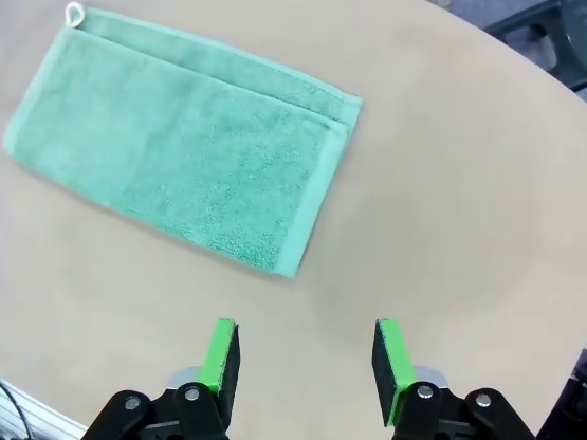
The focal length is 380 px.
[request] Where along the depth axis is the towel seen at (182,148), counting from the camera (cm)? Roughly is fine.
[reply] 35 cm
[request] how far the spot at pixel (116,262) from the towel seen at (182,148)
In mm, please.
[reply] 133 mm
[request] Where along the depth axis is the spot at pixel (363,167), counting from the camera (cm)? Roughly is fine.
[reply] 36 cm
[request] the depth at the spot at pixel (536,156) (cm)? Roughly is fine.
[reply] 36 cm
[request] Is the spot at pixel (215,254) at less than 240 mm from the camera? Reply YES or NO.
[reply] NO
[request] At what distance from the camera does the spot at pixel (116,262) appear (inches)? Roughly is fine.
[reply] 14 in
